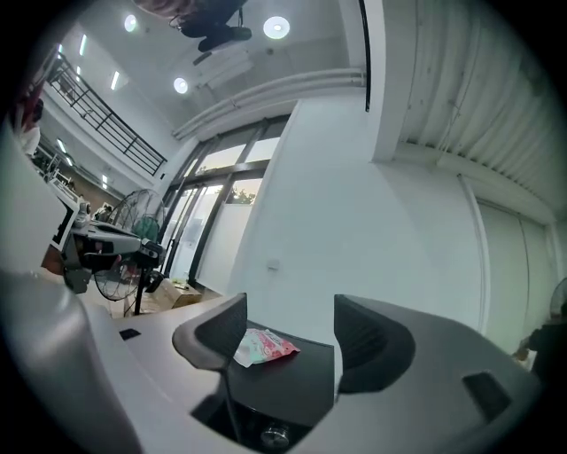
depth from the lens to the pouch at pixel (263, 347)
around 37 cm

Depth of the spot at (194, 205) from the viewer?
around 244 cm

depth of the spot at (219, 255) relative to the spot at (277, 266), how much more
around 66 cm

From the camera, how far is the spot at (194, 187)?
around 270 cm

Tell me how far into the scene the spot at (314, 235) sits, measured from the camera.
around 115 cm

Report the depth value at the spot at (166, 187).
around 328 cm

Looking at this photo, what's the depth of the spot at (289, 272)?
around 109 cm

